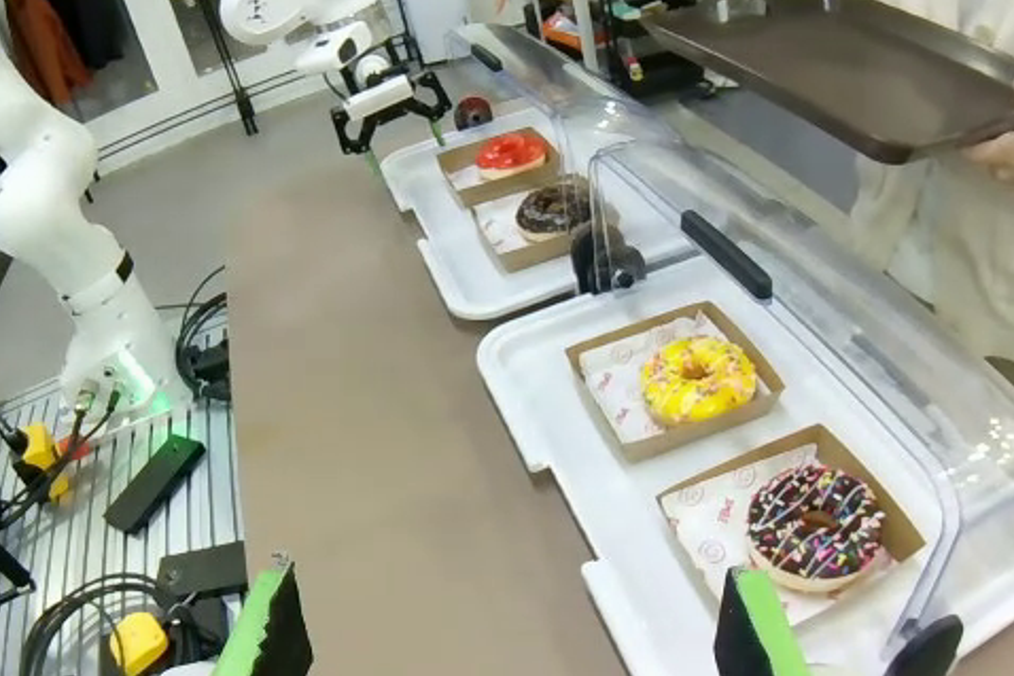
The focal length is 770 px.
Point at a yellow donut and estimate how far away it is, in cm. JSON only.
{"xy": [703, 378], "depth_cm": 59.4}
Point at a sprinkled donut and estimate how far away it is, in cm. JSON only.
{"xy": [817, 518], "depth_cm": 46.2}
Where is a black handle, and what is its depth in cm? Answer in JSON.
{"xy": [698, 229], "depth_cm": 45.7}
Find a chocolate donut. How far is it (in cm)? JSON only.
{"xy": [556, 208], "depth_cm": 85.2}
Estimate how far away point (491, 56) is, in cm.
79.2
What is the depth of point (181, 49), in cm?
364.2
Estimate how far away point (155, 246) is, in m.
2.99
